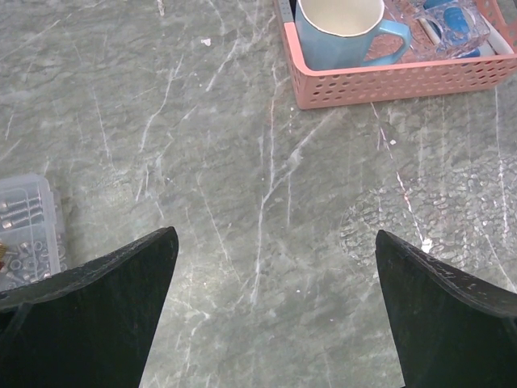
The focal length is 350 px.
[INFO] the pink basket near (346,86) left or right of hand: right
[INFO] the blue mug ahead of fingertips along the gripper's pointing direction (millimetres): 251
[INFO] L/R offset from the jaws to the blue mug (millimetres; count left as positive): -50
